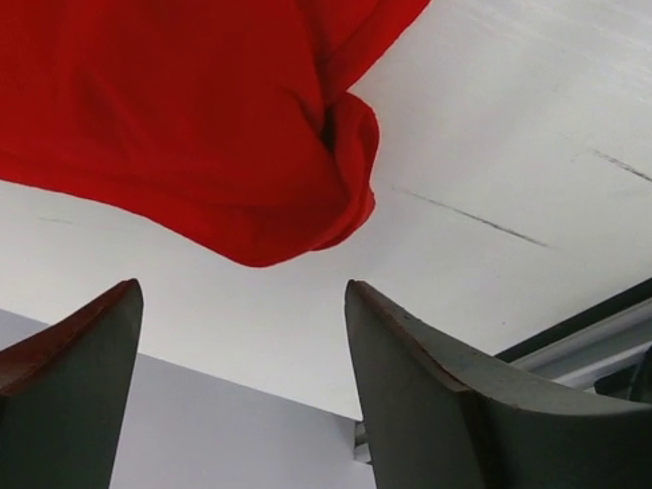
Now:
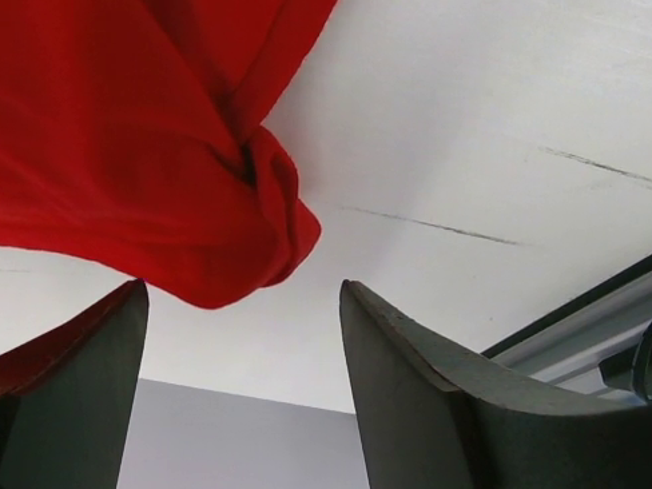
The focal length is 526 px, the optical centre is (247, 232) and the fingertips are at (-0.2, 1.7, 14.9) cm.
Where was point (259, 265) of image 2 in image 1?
[315, 228]
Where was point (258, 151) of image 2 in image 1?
[344, 115]
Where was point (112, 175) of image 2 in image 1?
[202, 119]
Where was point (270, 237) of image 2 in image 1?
[337, 199]
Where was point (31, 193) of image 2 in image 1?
[113, 133]
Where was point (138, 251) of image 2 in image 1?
[191, 209]
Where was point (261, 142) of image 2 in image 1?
[348, 106]
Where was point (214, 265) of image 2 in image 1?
[267, 226]
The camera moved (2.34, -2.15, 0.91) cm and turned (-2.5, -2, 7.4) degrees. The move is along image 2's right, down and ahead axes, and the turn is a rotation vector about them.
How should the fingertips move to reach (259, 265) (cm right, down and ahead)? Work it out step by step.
Same point in image 1: (315, 228)
Lens distortion: small
Corrected for the turn = (315, 228) rotated by (2.5, 2, -7.4) degrees = (331, 195)
Parallax in x = 331 − 259 = 72 px
Pixels from centre = 331 − 247 = 84 px
Depth = (focal length × move right − pixels from centre × move ahead) / parallax = (526 × 2.34 − 84 × 0.91) / 72 = (1230.84 − 76.44) / 72 = 1154.4 / 72 = 16.0 cm
Right of the camera = (x − centre x) × depth / focal length = (259 − 247) × 16.0 / 526 = 0.4 cm
Down from the camera = (y − centre y) × depth / focal length = (265 − 232) × 16.0 / 526 = 1.0 cm
Offset = (right, down, depth) − fingertips = (0.4, 1.0, 16.0) − (-0.2, 1.7, 14.9) = (0.6, -0.7, 1.1) cm
Is that point where the fingertips would close? maybe
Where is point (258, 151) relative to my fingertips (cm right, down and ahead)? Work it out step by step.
Same point in image 1: (344, 115)
Lens distortion: small
Corrected for the turn = (344, 115) rotated by (2.5, 2, -7.4) degrees = (347, 77)
Parallax in x = 347 − 258 = 89 px
Pixels from centre = 347 − 247 = 100 px
Depth = (focal length × move right − pixels from centre × move ahead) / parallax = (526 × 2.34 − 100 × 0.91) / 89 = (1230.84 − 91) / 89 = 1139.84 / 89 = 12.8 cm
Right of the camera = (x − centre x) × depth / focal length = (258 − 247) × 12.8 / 526 = 0.3 cm
Down from the camera = (y − centre y) × depth / focal length = (151 − 232) × 12.8 / 526 = -2.0 cm
Offset = (right, down, depth) − fingertips = (0.3, -2.0, 12.8) − (-0.2, 1.7, 14.9) = (0.5, -3.7, -2.1) cm
Is that point where the fingertips would close? no
